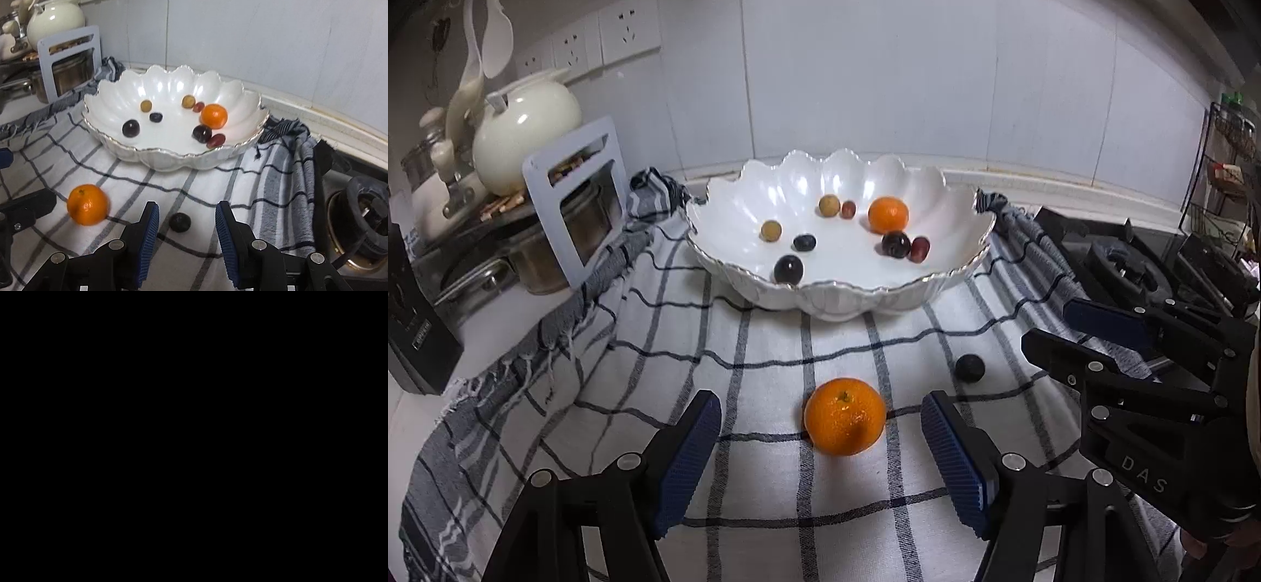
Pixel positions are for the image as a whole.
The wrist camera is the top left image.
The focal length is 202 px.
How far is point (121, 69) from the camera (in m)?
0.466
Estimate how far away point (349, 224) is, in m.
0.161
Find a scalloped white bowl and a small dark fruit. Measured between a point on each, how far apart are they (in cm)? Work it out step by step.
Scalloped white bowl: pixel (249, 140), depth ~ 22.6 cm
Small dark fruit: pixel (180, 222), depth ~ 20.0 cm
Offset across the image ~ 11.7 cm
Depth offset = 22.6 - 20.0 = 2.6 cm
Straight-line distance = sqrt(offset across the image**2 + depth offset**2) = sqrt(11.7**2 + 2.6**2) = 12.0 cm
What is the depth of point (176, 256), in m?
0.180
